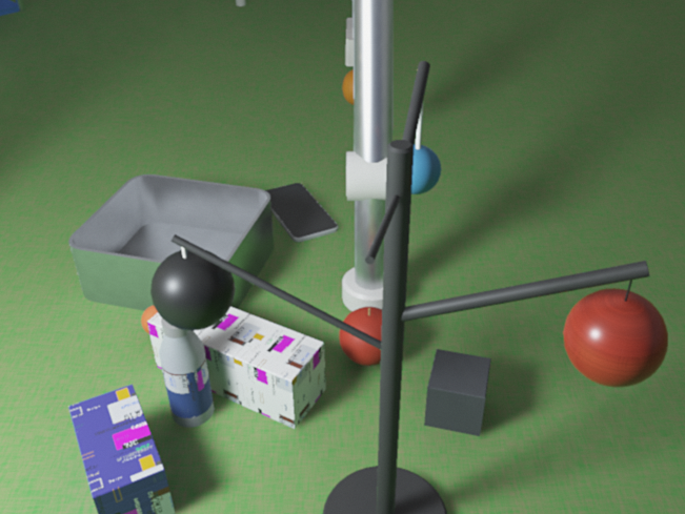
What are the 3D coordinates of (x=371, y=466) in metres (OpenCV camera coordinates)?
(0.031, 0.221, 0.757)

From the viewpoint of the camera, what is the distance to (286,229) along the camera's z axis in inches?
43.60

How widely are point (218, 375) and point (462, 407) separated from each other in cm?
27.7

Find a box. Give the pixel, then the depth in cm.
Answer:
[259,365], 77.2 cm

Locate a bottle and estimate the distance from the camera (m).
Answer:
(185,376), 0.756 m

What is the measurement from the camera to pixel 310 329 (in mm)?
931

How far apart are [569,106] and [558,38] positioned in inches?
17.04

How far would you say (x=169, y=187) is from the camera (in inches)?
42.83

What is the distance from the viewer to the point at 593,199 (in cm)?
118.5

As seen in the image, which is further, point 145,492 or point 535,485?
point 535,485

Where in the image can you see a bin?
(152, 230)

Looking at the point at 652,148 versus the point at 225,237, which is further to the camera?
the point at 652,148

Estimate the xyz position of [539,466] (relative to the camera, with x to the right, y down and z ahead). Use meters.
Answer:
(0.208, 0.221, 0.754)

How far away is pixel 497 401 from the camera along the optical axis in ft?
2.716

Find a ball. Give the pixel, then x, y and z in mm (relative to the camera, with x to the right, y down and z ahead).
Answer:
(192,291), at (-115, 27, 546)

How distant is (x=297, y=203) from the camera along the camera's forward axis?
1167 millimetres

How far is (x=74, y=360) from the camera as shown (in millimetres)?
890

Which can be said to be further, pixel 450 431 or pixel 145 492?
pixel 450 431

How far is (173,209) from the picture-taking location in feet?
3.647

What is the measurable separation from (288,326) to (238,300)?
0.081m

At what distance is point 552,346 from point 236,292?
1.365 feet
